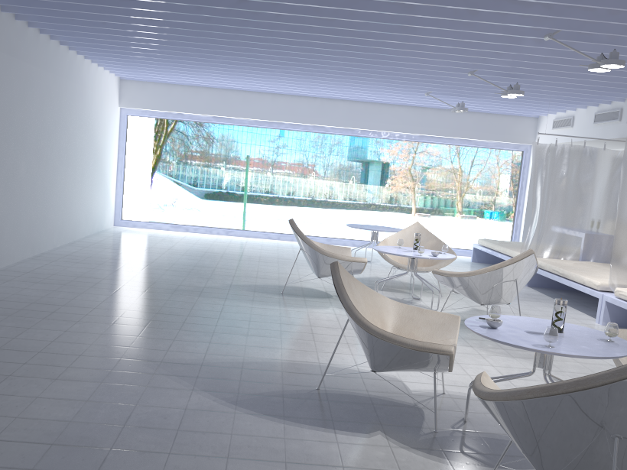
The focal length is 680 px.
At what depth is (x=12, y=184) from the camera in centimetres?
684

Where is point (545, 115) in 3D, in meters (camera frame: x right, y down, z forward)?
(3.76, -1.94, 11.23)

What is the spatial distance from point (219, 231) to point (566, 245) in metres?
5.60

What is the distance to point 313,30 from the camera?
6.09 m

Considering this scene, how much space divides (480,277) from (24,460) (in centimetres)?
413

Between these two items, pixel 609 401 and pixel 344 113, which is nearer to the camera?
pixel 609 401

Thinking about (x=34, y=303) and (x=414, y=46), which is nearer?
(x=34, y=303)

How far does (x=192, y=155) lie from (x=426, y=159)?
455cm

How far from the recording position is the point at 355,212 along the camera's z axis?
13.4m

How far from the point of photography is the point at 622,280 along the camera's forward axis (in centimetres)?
673

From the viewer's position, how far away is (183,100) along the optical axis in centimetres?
1124

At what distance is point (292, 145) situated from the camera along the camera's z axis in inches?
519

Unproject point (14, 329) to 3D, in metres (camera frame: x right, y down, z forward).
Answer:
(-2.04, 0.64, 4.54)

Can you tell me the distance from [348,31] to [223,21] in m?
1.11

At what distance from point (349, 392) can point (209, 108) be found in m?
8.19

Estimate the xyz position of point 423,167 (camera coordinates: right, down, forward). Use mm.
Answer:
(2151, -1310, 13374)

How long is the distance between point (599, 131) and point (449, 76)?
9.03 feet

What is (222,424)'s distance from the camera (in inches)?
128

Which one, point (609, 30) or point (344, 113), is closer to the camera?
point (609, 30)

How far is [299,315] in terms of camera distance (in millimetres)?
5859

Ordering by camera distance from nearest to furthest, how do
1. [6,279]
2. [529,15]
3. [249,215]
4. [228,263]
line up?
1. [529,15]
2. [6,279]
3. [228,263]
4. [249,215]

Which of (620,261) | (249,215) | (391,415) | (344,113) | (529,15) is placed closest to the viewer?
(391,415)

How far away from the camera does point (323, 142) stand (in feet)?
43.4
